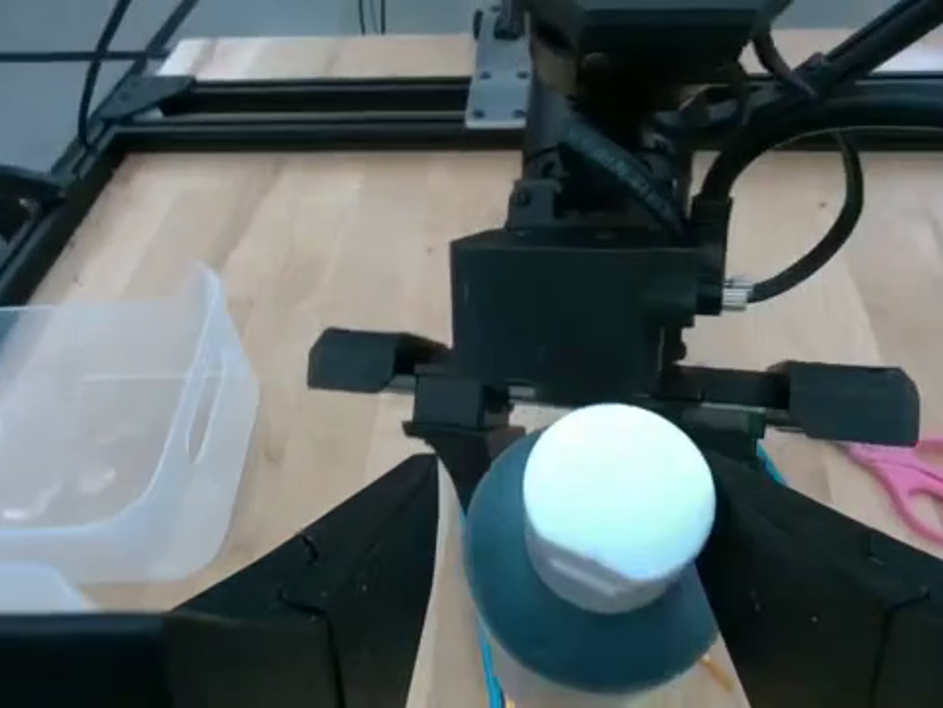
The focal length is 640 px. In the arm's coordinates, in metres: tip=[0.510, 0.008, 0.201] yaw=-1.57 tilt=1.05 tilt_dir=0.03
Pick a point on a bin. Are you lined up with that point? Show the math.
Bin: pixel (50, 425)
Going straight down, the gripper lands at: (555, 471)
Gap right in the picture ≈ -0.275 m
Gap up in the picture ≈ 0.148 m
Picture right, in the arm's axes = (cos(yaw), sin(yaw)) = (cos(-1.57), sin(-1.57)) = (0.001, -1.000)
Picture up, in the arm's axes = (-sin(yaw), cos(yaw)) = (1.000, 0.001)
Move = gap right × picture right + gap up × picture up = -0.275 × (0.001, -1.000) + 0.148 × (1.000, 0.001) = (0.148, 0.275) m
Target = tip + move = (0.510, 0.008) + (0.148, 0.275) = (0.658, 0.283) m
Length of the move = √(0.148² + 0.275²) = 0.312 m
Lined up (within 0.02 m)? 0.312 ≥ 0.02, so no
